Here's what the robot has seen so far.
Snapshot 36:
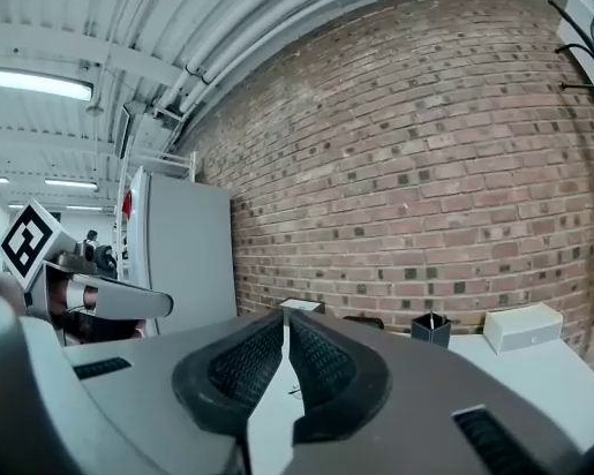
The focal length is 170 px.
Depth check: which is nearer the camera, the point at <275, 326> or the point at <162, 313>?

The point at <275, 326>.

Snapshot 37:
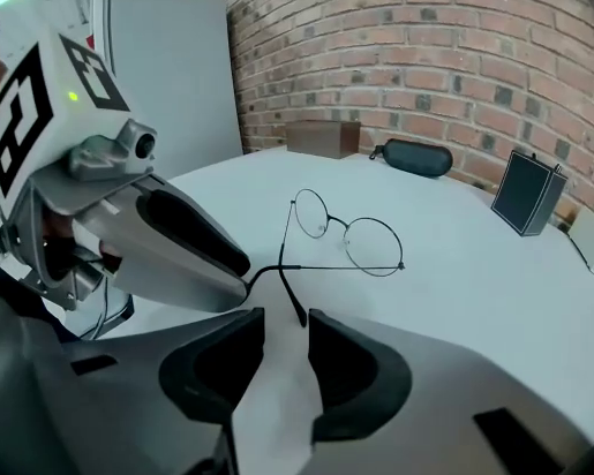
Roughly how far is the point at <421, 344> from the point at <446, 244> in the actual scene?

5.0 inches.

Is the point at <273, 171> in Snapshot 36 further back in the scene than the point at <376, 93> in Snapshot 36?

Yes.

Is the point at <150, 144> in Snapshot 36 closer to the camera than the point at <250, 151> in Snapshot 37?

No.

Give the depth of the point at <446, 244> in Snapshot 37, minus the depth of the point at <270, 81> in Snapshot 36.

-29.7 inches.

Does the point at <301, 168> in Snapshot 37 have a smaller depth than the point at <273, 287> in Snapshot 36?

Yes.

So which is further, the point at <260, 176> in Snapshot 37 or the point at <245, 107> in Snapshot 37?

The point at <245, 107> in Snapshot 37.

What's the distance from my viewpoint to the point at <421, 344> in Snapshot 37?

4.7 inches.

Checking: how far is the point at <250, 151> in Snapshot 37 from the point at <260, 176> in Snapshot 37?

25.3 inches.

